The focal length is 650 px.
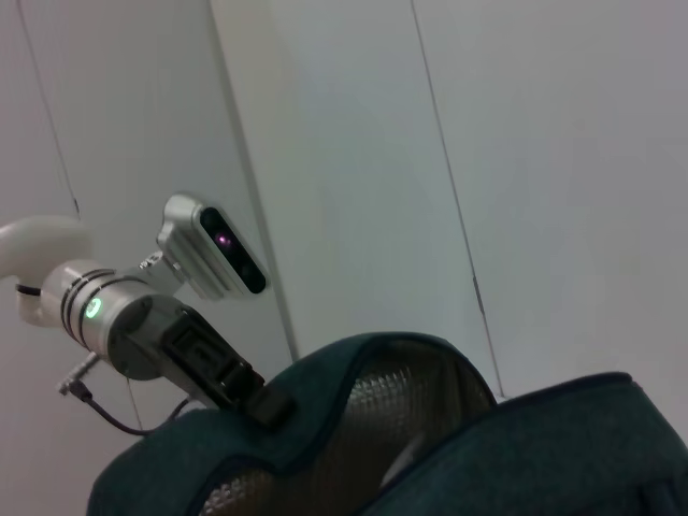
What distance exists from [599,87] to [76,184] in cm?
117.4

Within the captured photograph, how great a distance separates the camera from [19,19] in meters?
1.360

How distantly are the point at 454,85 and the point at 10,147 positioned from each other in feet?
3.476

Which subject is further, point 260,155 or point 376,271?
point 260,155

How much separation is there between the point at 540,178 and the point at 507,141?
0.177 ft

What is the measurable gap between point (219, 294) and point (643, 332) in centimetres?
37.8

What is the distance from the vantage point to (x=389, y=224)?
92.5 centimetres

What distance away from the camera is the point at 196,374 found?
1.425ft

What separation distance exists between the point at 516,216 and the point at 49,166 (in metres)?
1.091

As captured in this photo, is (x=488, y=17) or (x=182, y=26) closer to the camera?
(x=488, y=17)

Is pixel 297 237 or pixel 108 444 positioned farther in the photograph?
pixel 108 444

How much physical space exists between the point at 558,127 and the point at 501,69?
0.089 meters

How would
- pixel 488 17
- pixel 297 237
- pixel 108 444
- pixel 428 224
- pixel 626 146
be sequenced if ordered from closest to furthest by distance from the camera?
pixel 626 146, pixel 488 17, pixel 428 224, pixel 297 237, pixel 108 444

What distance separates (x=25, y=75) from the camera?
1.371 meters

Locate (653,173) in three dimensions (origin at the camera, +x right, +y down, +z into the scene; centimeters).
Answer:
(24.4, -7.0, 53.2)

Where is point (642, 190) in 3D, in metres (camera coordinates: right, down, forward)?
(0.242, -0.058, 0.546)

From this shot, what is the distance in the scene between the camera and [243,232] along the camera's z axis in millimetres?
1498

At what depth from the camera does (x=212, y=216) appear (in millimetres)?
507

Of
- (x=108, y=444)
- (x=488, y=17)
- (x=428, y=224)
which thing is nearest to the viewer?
(x=488, y=17)

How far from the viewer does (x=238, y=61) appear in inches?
51.75

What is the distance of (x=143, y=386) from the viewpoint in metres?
1.517

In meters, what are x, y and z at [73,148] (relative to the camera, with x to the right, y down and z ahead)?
(-0.593, -0.239, 1.404)

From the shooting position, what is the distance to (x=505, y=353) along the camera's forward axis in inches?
30.59
